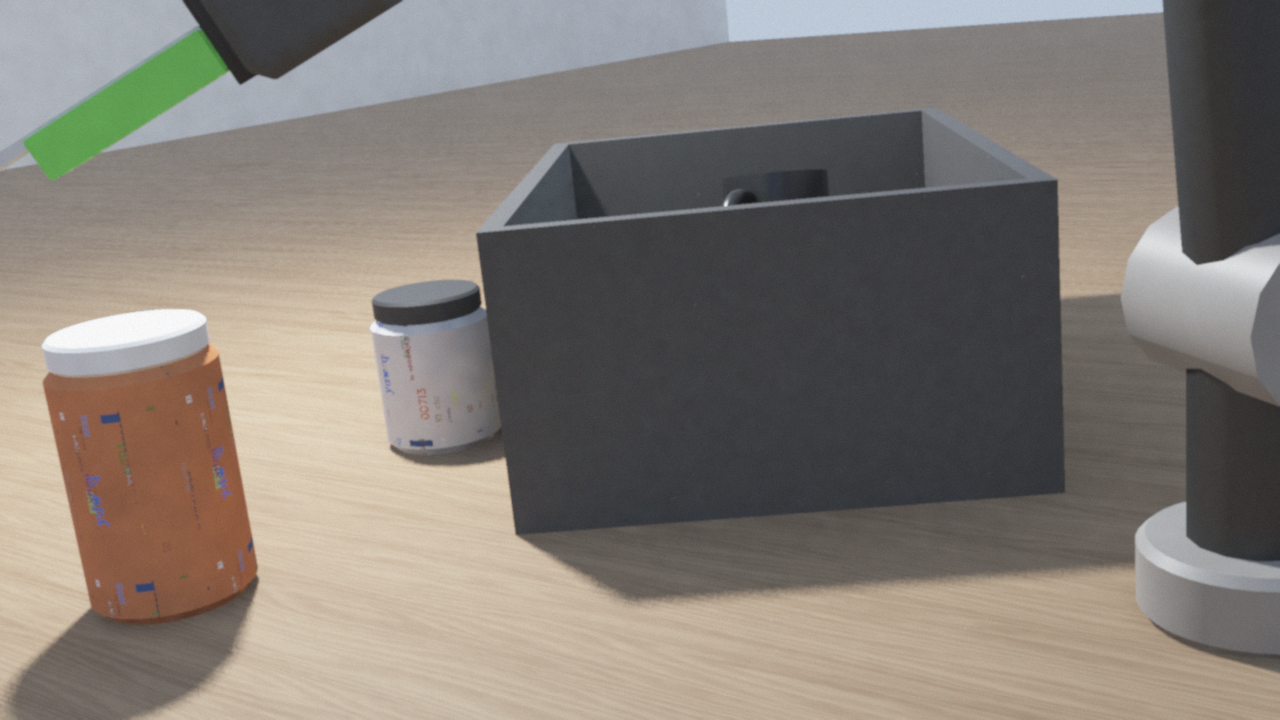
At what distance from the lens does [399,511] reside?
0.842 meters

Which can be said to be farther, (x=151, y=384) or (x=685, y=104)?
(x=685, y=104)

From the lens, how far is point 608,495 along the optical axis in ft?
2.554

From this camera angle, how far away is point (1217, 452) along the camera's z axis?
0.581m

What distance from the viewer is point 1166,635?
0.602 m

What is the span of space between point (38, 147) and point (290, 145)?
2.962 metres

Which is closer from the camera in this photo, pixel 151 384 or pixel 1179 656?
pixel 1179 656

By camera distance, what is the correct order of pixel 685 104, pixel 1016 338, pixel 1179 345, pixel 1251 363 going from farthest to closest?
pixel 685 104
pixel 1016 338
pixel 1179 345
pixel 1251 363

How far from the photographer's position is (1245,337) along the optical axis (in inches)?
21.11

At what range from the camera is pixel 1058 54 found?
359.8cm

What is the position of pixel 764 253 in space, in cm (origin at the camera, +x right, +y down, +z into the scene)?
(6.5, -5.5, 73.9)

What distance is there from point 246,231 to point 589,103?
168.6 centimetres

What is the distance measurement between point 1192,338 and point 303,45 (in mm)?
369

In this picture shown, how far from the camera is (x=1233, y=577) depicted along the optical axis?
0.571 m

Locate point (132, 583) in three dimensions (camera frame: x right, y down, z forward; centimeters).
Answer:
(-25.2, 11.1, 70.7)

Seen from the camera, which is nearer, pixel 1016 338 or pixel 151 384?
pixel 151 384

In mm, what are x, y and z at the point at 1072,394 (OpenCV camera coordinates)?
(283, 23, 929)

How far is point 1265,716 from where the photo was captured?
0.533 meters

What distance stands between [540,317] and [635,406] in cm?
7.0

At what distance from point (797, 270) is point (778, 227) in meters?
0.025

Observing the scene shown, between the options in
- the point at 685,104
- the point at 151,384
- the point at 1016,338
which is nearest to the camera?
the point at 151,384

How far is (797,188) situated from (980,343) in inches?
8.75

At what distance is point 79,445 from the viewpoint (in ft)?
2.270
